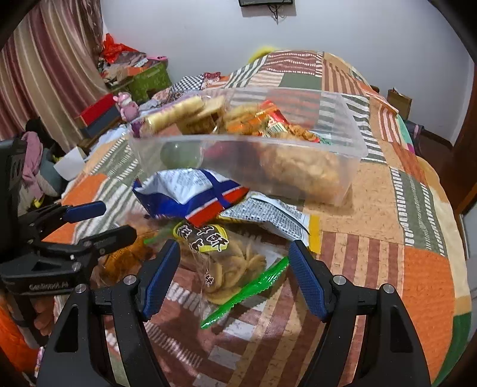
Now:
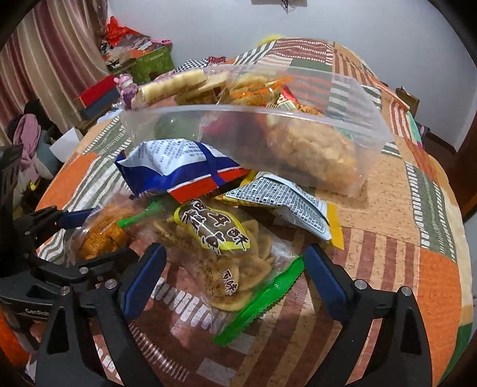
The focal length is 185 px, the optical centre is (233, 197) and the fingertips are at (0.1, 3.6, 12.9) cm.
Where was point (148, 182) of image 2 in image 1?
[164, 206]
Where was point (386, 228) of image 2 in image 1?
[370, 230]
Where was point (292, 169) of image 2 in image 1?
[283, 185]
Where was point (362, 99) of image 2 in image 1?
[345, 117]
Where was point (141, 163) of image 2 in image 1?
[156, 190]
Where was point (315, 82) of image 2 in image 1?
[306, 96]
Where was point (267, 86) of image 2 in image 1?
[257, 116]
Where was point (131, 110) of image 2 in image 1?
[140, 139]
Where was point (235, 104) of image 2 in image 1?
[230, 133]
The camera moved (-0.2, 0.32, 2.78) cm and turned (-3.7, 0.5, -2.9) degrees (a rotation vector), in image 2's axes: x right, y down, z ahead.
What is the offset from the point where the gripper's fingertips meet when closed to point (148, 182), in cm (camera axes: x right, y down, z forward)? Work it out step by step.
Match in image 1: (164, 206)
Lens distortion: too large to triangulate
Depth by eye: about 11.8 cm
Right of the camera: about -5.9 cm
Down from the camera: about -1.1 cm
From the fingertips = (right, down, depth) - fingertips = (-5.9, -1.1, 11.8) - (0.1, 3.6, 12.9) = (-6.0, -4.7, -1.1) cm
Between the fingers? no
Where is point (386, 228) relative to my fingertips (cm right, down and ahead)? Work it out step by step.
Match in image 1: (370, 230)
Lens distortion: too large to triangulate
Depth by eye: about 11.8 cm
Right of the camera: about 13.4 cm
Down from the camera: about 2.7 cm
From the fingertips = (right, down, depth) - fingertips = (13.4, 2.7, 11.8) - (0.1, 3.6, 12.9) = (13.3, -0.9, -1.1) cm
Between the fingers? no
